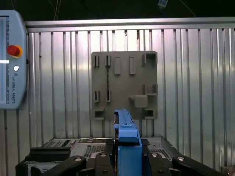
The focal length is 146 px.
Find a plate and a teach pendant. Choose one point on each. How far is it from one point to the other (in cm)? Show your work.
Plate: at (125, 77), depth ≈ 46.1 cm
Teach pendant: at (11, 59), depth ≈ 42.9 cm
Gap across the image ≈ 34.4 cm
Depth gap = 46.1 - 42.9 = 3.2 cm
Distance = sqrt(gap across the image^2 + depth gap^2) = sqrt(34.4^2 + 3.2^2) = 34.5 cm
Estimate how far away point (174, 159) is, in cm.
10.8
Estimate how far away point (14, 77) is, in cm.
43.0
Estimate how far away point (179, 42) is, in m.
0.47
